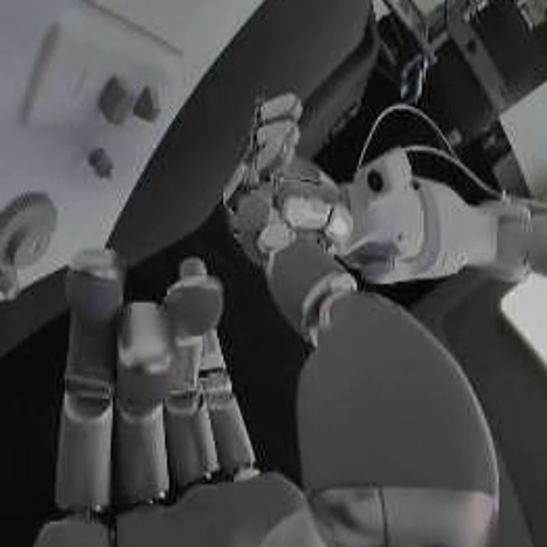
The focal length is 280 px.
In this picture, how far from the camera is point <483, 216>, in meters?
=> 0.386 meters
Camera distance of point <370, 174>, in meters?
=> 0.284 meters
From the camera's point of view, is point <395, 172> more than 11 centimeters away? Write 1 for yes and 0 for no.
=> 1
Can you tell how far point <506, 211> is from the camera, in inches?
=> 14.9 inches
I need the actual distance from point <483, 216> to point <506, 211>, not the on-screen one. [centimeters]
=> 5.0 centimeters
